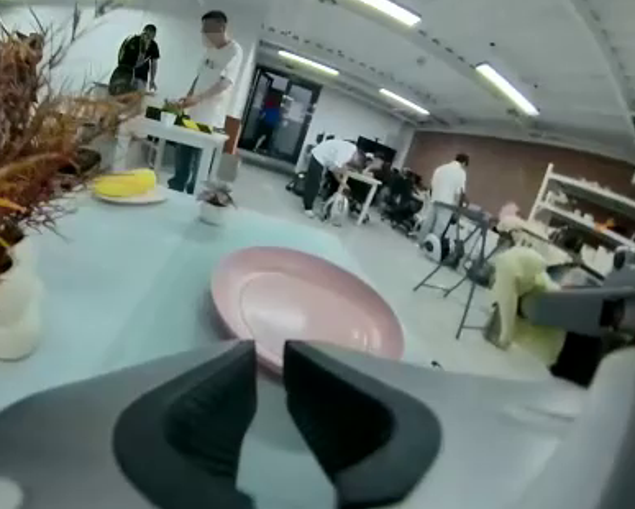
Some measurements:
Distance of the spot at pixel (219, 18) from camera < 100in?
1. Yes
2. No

1.

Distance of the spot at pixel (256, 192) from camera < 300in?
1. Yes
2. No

1.

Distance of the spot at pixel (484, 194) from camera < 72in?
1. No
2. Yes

1.

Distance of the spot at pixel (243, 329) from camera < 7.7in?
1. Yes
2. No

2.

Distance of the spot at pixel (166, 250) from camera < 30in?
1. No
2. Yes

2.

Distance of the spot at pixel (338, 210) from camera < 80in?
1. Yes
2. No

2.

